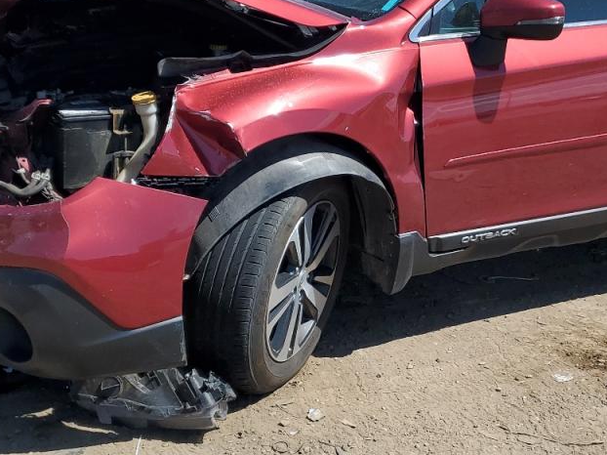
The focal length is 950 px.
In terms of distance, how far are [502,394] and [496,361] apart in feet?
0.90

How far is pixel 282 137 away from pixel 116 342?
33.4 inches

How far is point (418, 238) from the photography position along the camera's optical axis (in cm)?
366

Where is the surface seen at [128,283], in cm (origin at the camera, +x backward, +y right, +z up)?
(-304, -54, -17)

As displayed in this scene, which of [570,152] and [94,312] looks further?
[570,152]

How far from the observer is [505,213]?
3838mm

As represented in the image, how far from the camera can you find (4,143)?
3180 mm

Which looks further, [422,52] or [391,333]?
[391,333]

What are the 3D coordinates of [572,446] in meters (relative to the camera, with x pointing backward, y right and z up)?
(-3.35, 0.95, -0.77)

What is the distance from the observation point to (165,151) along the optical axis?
10.1 feet

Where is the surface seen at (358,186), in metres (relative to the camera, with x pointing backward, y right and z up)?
(-3.51, 0.21, 0.15)

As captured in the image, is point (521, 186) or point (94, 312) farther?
point (521, 186)

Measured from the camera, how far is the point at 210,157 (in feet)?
10.3

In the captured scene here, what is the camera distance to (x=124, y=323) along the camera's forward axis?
10.1ft

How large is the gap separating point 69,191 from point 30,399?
0.86 metres

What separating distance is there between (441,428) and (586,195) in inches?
49.7

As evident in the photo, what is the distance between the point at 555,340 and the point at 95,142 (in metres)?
2.19

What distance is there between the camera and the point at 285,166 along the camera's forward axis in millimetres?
3273

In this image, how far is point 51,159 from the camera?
3138mm

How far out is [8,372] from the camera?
11.8ft

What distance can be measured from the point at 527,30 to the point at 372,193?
33.0 inches
